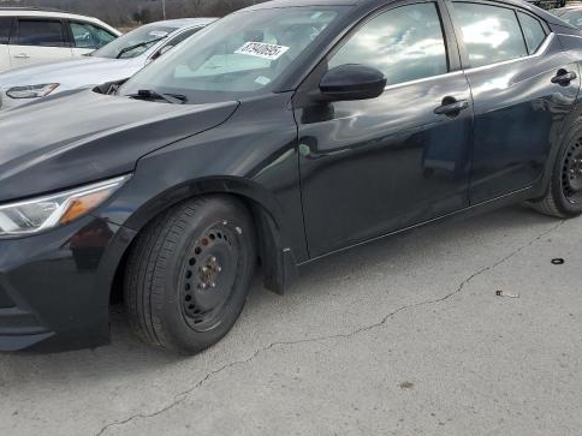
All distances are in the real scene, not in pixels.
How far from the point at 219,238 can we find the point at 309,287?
0.92 m

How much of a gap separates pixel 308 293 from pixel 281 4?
1.69m

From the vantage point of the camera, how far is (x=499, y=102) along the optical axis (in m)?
3.63

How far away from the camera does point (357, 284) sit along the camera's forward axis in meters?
3.49

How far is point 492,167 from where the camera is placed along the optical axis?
3689 millimetres

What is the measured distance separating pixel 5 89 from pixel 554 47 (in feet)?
17.8

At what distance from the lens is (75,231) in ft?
7.39

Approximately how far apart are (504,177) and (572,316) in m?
1.00

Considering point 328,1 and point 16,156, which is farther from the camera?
point 328,1

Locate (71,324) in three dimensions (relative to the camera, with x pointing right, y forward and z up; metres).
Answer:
(-0.83, 2.35, -0.40)

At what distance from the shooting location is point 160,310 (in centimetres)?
248

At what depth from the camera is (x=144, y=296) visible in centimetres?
247

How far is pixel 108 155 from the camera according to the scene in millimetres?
2388

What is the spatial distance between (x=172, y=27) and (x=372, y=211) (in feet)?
20.0

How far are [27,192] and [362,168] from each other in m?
1.53

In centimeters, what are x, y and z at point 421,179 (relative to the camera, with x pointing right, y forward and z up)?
(68, 332, 20)

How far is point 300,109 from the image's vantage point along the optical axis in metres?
2.84

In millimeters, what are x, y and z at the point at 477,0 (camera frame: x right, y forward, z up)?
(1111, 3754, 1295)

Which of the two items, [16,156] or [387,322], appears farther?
[387,322]

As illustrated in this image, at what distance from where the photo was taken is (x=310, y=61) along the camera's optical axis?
2.92m

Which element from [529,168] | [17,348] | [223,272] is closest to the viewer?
[17,348]

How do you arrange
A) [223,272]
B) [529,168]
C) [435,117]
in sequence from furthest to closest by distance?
[529,168] → [435,117] → [223,272]
